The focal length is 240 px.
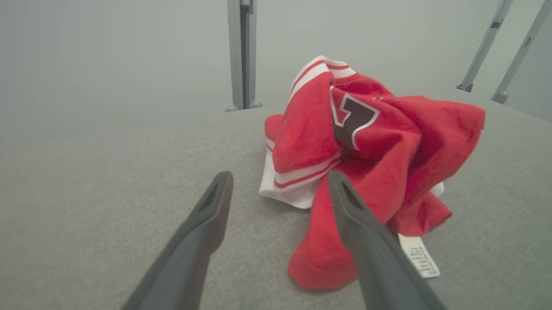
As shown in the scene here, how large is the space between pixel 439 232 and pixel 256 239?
15.0cm

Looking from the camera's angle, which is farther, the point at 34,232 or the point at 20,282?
the point at 34,232

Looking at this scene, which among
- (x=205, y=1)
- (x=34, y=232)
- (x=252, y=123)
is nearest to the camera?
(x=34, y=232)

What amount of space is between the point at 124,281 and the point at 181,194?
0.078 meters

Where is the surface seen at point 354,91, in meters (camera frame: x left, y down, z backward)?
(-0.078, -0.063, -0.238)

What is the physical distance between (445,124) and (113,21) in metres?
0.599

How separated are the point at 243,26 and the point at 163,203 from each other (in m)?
0.530

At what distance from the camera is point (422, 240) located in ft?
0.596

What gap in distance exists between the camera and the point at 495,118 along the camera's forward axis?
1.315ft

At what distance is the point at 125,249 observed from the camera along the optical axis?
0.539 ft

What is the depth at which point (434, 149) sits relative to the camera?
0.135 meters

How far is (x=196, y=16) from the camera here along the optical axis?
1.746 ft

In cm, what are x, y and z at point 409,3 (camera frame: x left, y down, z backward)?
(-40.9, -46.6, -71.3)

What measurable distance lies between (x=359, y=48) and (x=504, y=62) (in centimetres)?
70.2

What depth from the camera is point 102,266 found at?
15.4 centimetres

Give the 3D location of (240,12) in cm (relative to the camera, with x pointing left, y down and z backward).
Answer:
(8.3, -33.9, -57.3)

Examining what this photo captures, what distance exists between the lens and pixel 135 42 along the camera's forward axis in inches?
20.16

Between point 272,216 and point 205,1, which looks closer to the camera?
point 272,216

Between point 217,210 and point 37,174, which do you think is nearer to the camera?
point 217,210

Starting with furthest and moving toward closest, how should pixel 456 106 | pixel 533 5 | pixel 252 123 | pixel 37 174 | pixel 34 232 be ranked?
pixel 533 5
pixel 252 123
pixel 37 174
pixel 34 232
pixel 456 106

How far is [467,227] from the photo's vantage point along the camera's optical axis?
0.195 m

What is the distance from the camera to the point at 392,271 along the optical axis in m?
0.059

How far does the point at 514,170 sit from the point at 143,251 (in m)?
0.400
